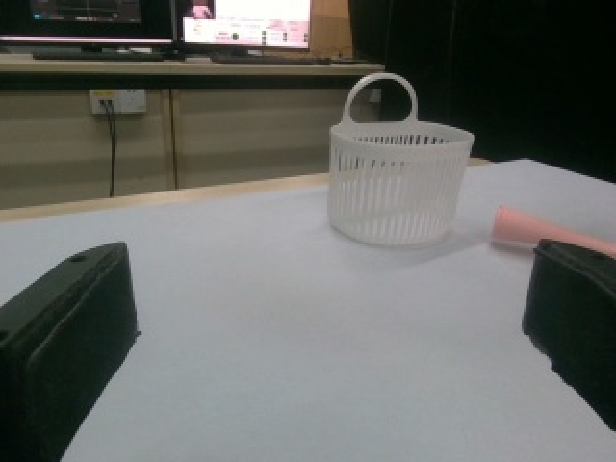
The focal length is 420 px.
How wide is the basket from the gripper's point of view (centimeters)?
12.1 cm
